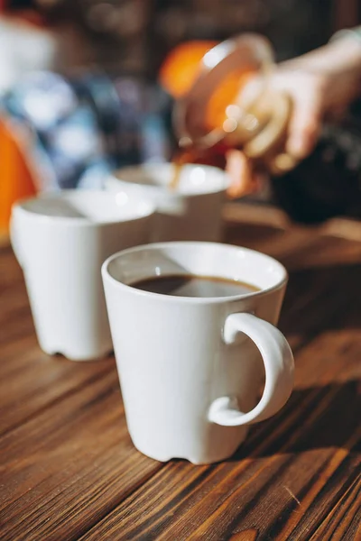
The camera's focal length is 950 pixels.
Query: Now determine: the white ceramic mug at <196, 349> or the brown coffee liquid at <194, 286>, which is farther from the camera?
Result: the brown coffee liquid
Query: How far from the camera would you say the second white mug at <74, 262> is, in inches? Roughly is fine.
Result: 21 inches
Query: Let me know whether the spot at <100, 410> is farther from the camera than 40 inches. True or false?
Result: false
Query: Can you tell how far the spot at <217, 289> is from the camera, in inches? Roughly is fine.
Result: 19 inches
